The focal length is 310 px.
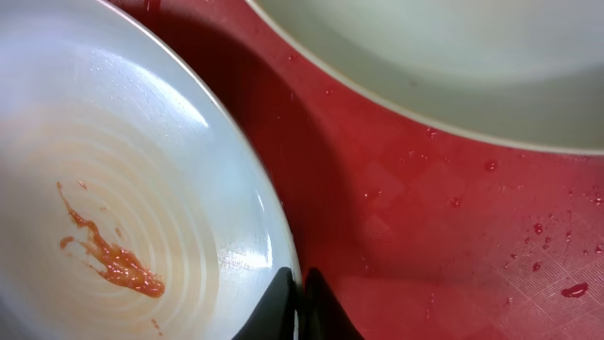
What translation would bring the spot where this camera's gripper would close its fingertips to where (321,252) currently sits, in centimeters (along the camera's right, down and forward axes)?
(0.8, -0.7, 0.7)

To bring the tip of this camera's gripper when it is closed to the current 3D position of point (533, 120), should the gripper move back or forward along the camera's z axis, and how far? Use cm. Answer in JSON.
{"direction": "back", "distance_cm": 1.8}

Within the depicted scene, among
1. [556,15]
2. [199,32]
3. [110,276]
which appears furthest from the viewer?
[110,276]

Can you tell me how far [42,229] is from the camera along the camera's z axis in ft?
0.394

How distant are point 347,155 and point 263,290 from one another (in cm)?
5.2

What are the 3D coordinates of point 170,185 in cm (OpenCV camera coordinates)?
(-4.2, 0.5, 10.0)

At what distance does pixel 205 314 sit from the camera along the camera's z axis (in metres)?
0.110

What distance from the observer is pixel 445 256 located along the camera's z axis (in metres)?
0.092

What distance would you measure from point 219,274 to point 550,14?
118 mm

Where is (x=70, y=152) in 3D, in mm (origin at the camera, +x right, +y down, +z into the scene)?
(-80, -6, 107)

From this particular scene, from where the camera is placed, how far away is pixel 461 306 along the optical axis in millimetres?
95

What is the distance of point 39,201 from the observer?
11.7cm

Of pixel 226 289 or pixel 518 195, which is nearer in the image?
pixel 518 195

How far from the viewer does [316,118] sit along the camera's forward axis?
0.091 metres

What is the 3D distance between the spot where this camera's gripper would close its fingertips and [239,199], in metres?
0.031

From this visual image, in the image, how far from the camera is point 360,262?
9.9cm

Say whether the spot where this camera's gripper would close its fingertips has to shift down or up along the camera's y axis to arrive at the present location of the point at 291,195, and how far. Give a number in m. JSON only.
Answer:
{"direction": "up", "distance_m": 0.026}

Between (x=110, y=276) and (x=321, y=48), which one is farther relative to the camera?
(x=110, y=276)

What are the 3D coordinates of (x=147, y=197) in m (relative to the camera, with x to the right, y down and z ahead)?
(-0.052, 0.010, 0.104)

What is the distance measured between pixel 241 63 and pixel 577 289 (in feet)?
0.383

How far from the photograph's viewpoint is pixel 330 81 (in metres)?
0.088

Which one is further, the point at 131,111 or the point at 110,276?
the point at 110,276

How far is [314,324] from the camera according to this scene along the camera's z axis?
0.205 ft

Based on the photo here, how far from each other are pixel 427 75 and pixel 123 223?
0.363 feet

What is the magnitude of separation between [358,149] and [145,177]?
0.229 feet

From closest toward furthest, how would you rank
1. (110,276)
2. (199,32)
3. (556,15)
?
(556,15)
(199,32)
(110,276)

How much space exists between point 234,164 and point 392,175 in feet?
0.154
